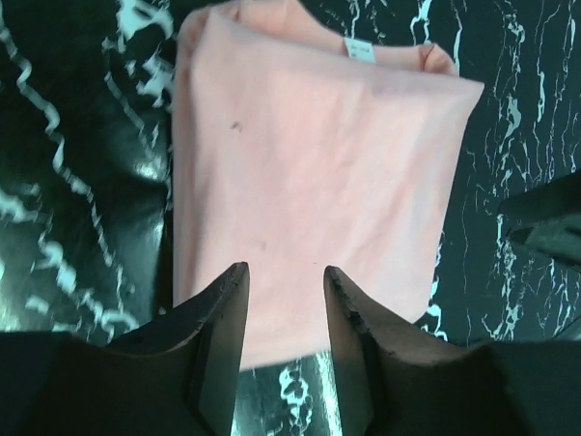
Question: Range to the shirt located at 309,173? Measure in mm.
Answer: 230 mm

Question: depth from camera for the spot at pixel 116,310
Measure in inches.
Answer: 8.8 in

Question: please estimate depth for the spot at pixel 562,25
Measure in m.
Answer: 0.403 m

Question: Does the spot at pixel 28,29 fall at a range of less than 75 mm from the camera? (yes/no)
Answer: no

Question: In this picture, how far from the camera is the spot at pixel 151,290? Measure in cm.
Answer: 23.2 cm

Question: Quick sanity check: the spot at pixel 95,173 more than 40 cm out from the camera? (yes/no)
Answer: no

